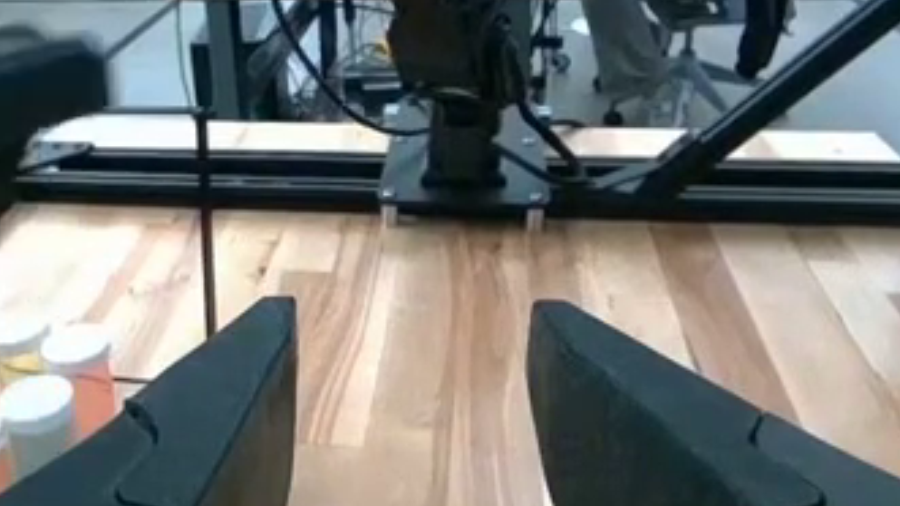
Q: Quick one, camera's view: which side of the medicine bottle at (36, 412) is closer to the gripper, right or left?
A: Right
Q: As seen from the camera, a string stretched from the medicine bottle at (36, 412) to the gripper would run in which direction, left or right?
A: Right
